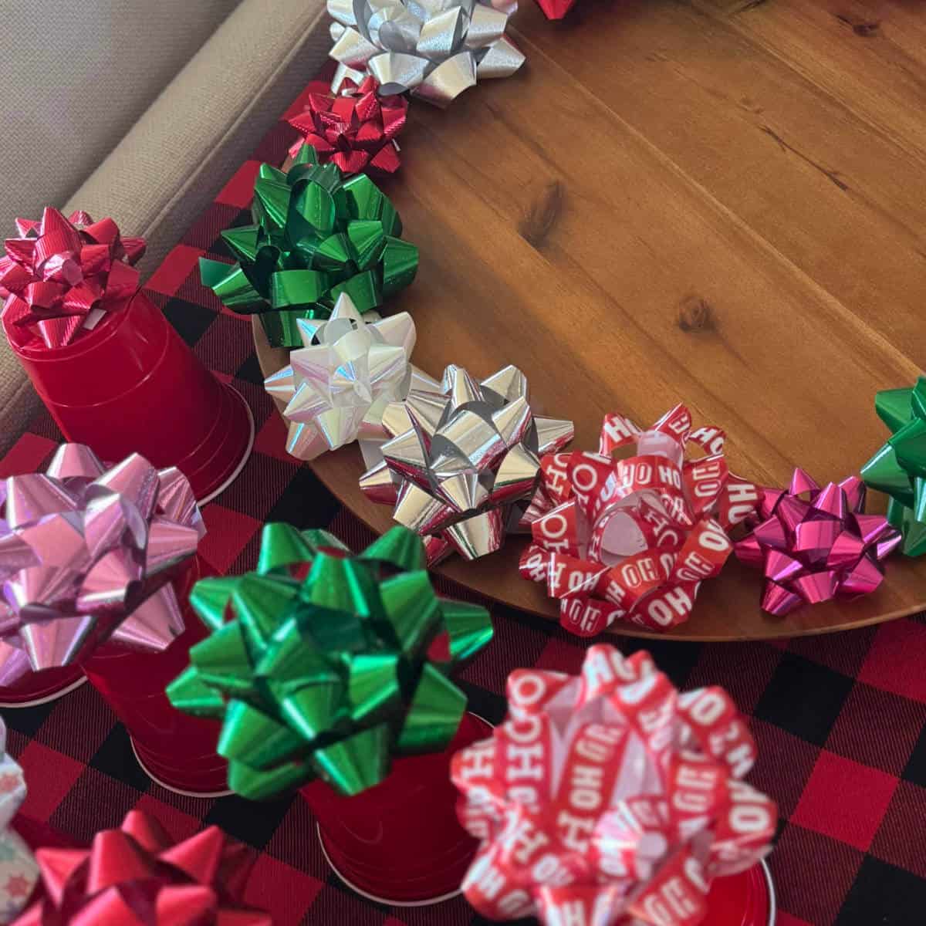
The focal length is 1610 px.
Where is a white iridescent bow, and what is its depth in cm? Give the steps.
Location: (346, 379)
Opposite edges: (286, 447), (403, 312)
Apparent span = sqrt((403 - 286)**2 + (447 - 312)**2) = 179 px
Physical span ~ 8.5 cm
Depth = focal length * physical span / apparent span = 1610 * 8.5 / 179 = 76.5 cm
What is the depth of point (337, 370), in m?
0.76
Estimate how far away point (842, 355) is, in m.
0.79
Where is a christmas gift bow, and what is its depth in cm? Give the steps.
Location: (329, 663)
Opposite edges: (184, 710), (481, 607)
Apparent span = sqrt((481 - 184)**2 + (710 - 607)**2) = 314 px
Physical span ~ 11.2 cm
Depth = focal length * physical span / apparent span = 1610 * 11.2 / 314 = 57.4 cm
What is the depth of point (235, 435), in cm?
87.7
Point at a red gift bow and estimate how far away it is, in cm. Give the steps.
Location: (633, 525)
Opposite edges: (550, 596), (722, 449)
Apparent span = sqrt((722 - 550)**2 + (596 - 449)**2) = 226 px
Physical span ~ 9.9 cm
Depth = focal length * physical span / apparent span = 1610 * 9.9 / 226 = 70.5 cm
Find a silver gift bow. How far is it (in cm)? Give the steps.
Location: (464, 460)
Opposite edges: (407, 525), (527, 386)
Apparent span = sqrt((527 - 407)**2 + (525 - 386)**2) = 184 px
Physical span ~ 8.3 cm
Depth = focal length * physical span / apparent span = 1610 * 8.3 / 184 = 72.6 cm
